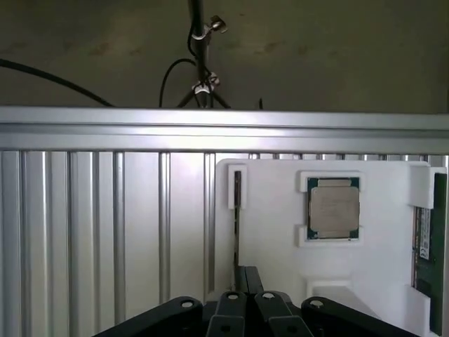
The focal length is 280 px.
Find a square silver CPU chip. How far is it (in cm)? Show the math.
Pixel: (334, 203)
Endpoints: (333, 179), (333, 238)
Apparent size = 238 - 179 = 59 px
Real size: about 4.9 cm
Distance = focal length * real size / apparent size = 280 * 4.9 / 59 = 23.3 cm
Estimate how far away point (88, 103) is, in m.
1.047
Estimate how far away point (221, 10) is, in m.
1.092
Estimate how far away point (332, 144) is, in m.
0.247
